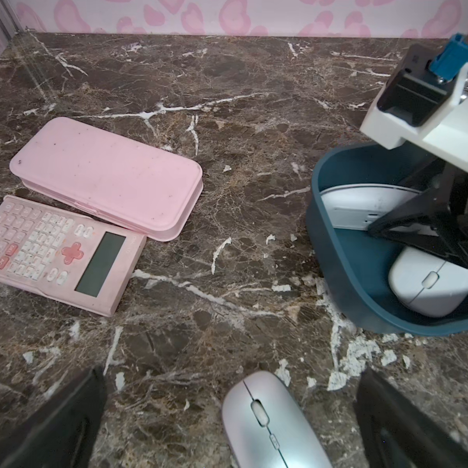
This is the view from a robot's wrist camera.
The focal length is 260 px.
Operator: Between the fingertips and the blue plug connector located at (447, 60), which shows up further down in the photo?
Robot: The fingertips
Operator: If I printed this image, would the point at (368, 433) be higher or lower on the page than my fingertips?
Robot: Lower
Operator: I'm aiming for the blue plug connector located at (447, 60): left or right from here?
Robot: Right
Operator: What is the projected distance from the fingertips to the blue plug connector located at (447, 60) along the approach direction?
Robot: Approx. 10.7 cm
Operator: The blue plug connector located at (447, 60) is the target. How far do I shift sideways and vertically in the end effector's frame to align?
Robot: 12.1 cm right / 10.3 cm up
